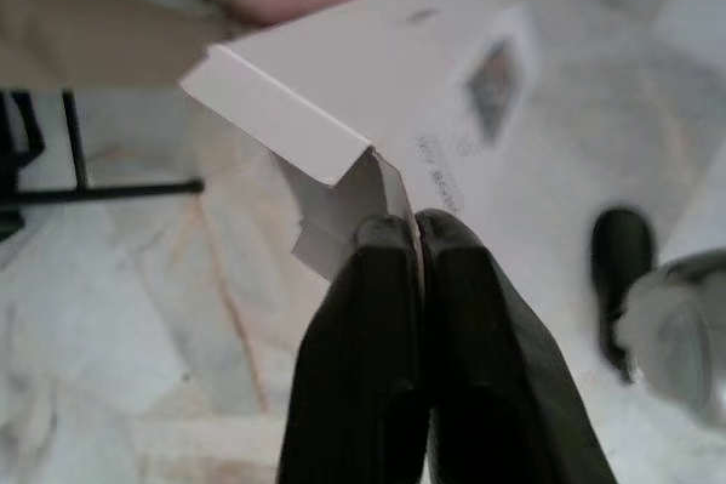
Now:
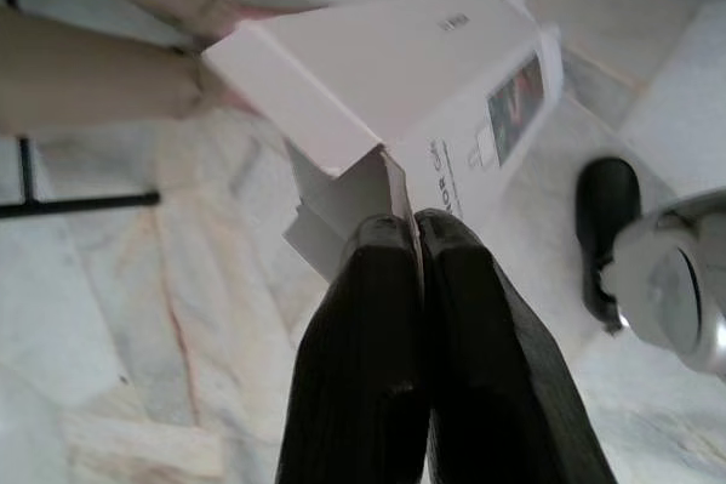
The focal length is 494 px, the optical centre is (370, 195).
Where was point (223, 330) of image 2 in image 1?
[280, 307]
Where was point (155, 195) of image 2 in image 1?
[198, 184]
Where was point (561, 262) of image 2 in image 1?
[615, 170]
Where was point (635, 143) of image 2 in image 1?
[670, 36]
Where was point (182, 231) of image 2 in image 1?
[228, 214]
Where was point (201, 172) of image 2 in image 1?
[240, 153]
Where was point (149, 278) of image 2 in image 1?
[201, 268]
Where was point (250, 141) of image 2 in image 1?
hidden
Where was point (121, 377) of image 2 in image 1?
[185, 375]
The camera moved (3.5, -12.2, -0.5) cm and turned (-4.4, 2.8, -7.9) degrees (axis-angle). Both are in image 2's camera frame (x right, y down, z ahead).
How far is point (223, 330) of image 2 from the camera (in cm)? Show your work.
Same point in image 1: (280, 307)
Lens distortion: small
With the camera's turn undone = (280, 307) rotated by (4.4, -2.8, 7.9) degrees = (244, 254)
Parallax in y = 254 - 330 = -76 px
Pixels from centre = 254 - 195 = 59 px
Depth = (focal length × move down - pixels from centre × move ahead) / parallax = (494 × (-12.2) - 59 × (-0.5)) / (-76) = (-6026.8 - (-29.5)) / (-76) = -5997.3 / (-76) = 78.9 cm
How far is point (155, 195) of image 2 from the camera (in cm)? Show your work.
Same point in image 1: (198, 184)
Lens distortion: small
With the camera's turn undone = (198, 184) rotated by (4.4, -2.8, 7.9) degrees = (175, 120)
Parallax in y = 120 - 195 = -75 px
Pixels from centre = 120 - 195 = -75 px
Depth = (focal length × move down - pixels from centre × move ahead) / parallax = (494 × (-12.2) - (-75) × (-0.5)) / (-75) = (-6026.8 - 37.5) / (-75) = -6064.3 / (-75) = 80.9 cm
